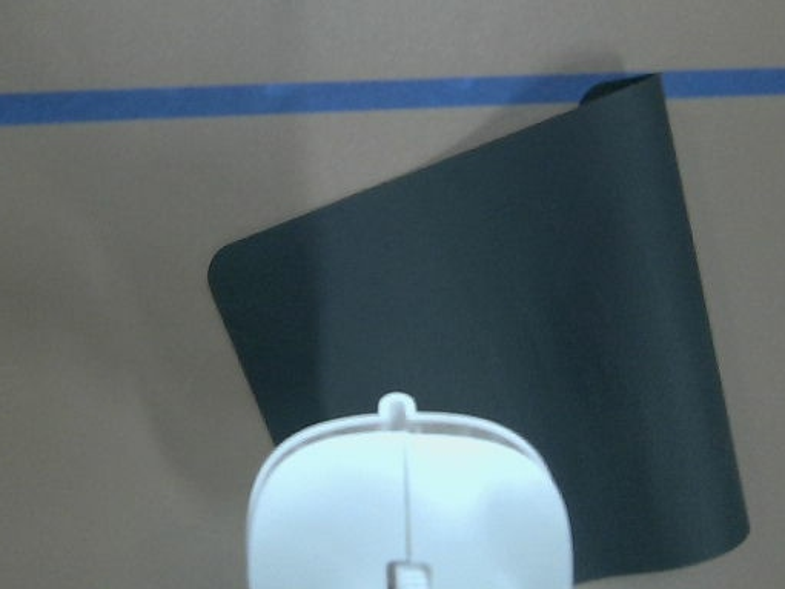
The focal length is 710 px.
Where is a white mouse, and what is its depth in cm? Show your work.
Position in the image: (403, 523)
Edges: (248, 516), (566, 516)
Size in pixels = 566 - 248 = 318 px
Actual size ≈ 6.7 cm
Depth = focal length · actual size / size in pixels = 710 · 6.7 / 318 = 15.0 cm
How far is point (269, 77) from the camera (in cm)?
23.7
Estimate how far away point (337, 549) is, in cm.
14.0
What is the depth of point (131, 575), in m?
0.25
